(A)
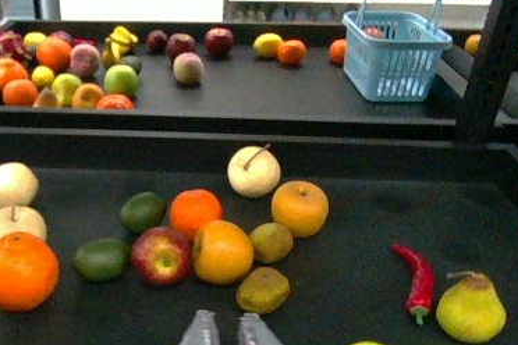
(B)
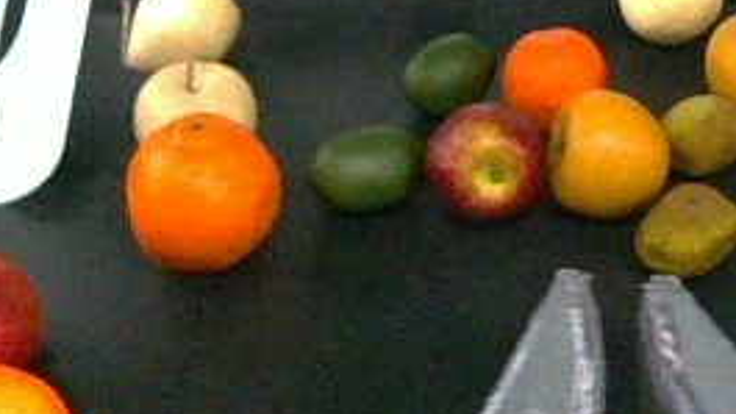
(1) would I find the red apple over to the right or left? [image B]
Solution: right
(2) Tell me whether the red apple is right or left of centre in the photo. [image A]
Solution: left
